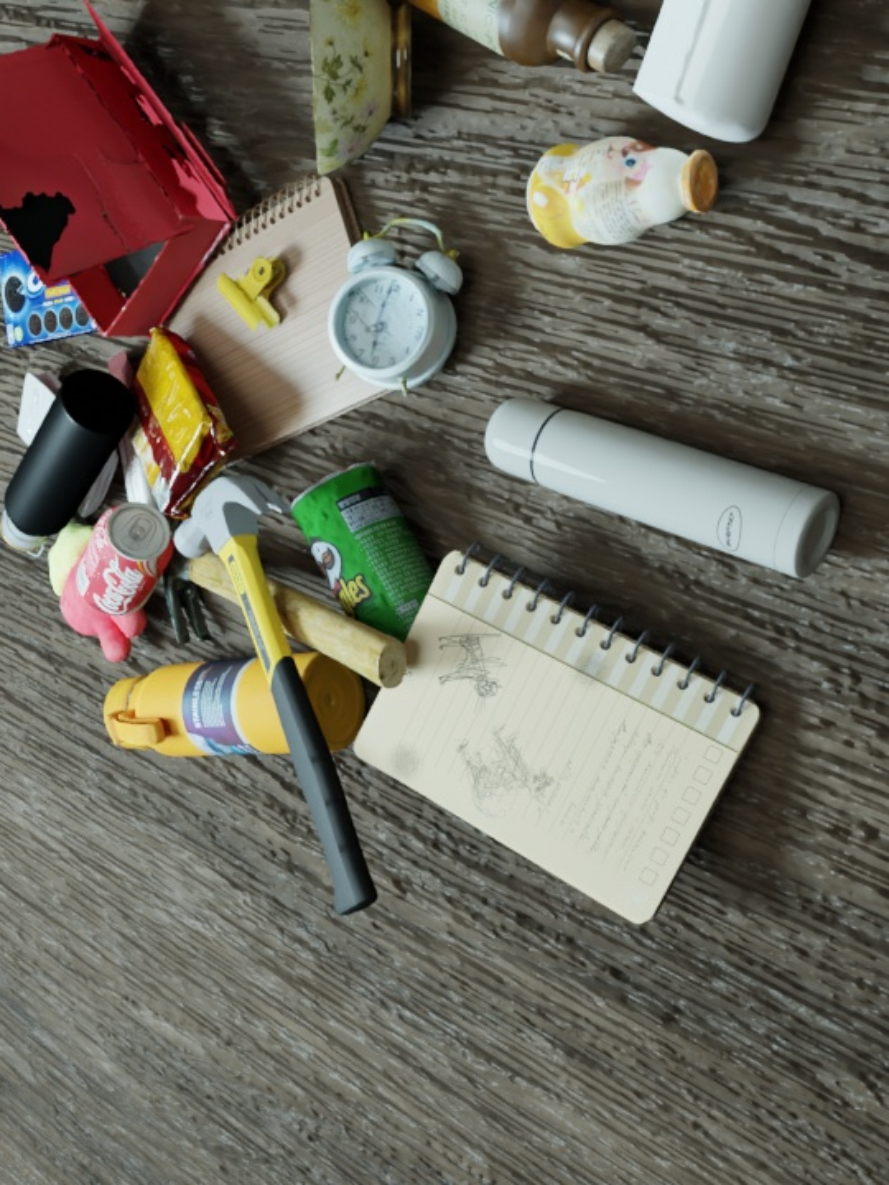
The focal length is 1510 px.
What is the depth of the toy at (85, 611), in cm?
130.5
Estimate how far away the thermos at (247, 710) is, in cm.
118.9
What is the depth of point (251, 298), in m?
1.090
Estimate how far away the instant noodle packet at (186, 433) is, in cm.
116.2
